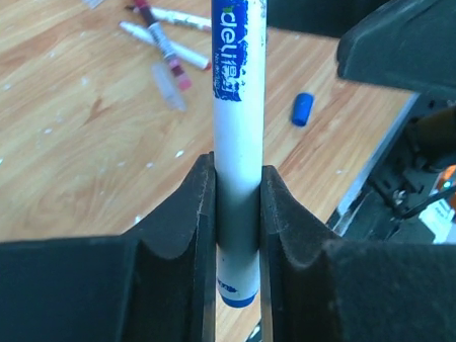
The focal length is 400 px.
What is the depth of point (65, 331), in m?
0.030
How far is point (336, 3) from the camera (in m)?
0.149
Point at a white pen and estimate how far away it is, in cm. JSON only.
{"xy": [140, 32], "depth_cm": 32.3}
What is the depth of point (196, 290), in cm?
6.7
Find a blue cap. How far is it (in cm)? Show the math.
Pixel: (304, 100)
Opposite edges: (297, 125), (306, 93)
Size in the image = √((306 - 297)² + (125 - 93)²) = 33 px
Physical size ≈ 3.3 cm
Depth = focal length · physical size / size in the image = 400 · 3.3 / 33 = 40.0 cm
